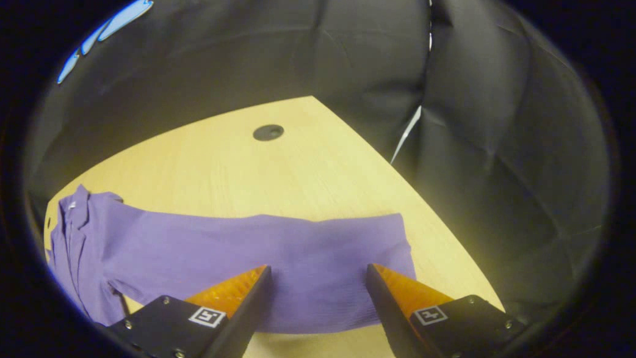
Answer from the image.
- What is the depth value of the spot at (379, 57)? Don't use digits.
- fourteen inches
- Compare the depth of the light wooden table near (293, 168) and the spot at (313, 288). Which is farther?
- the light wooden table near (293, 168)
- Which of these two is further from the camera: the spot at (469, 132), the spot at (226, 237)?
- the spot at (469, 132)
